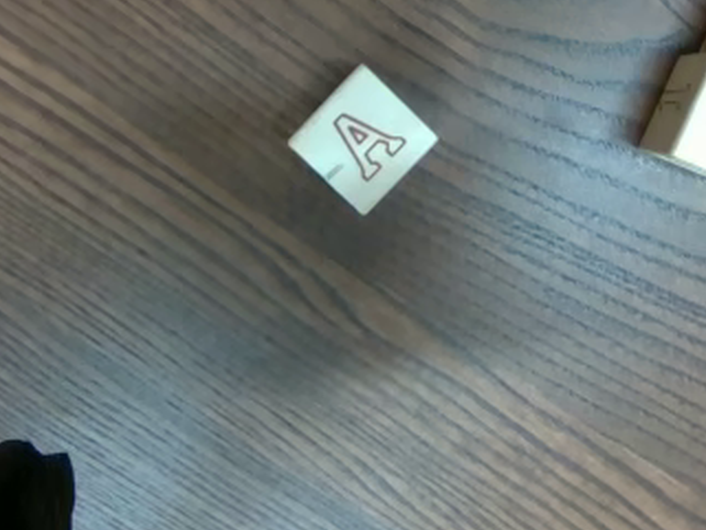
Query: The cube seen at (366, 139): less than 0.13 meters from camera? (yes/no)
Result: No.
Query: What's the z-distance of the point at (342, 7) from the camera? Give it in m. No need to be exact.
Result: I'd say 0.21 meters.
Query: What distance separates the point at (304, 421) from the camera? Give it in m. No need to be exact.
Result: About 0.24 meters.
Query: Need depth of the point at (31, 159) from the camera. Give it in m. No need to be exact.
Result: Roughly 0.23 meters.
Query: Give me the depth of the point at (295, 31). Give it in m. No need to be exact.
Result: The camera is 0.22 meters from the point at (295, 31).
